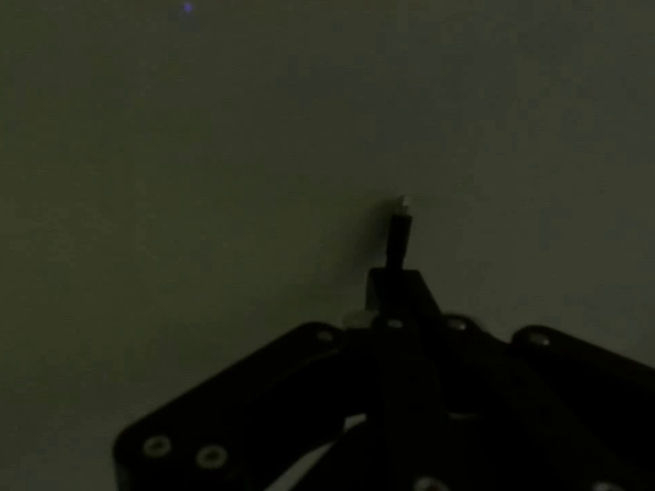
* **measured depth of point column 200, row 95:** 15.7 centimeters
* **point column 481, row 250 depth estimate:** 19.0 centimeters
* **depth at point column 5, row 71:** 14.7 centimeters
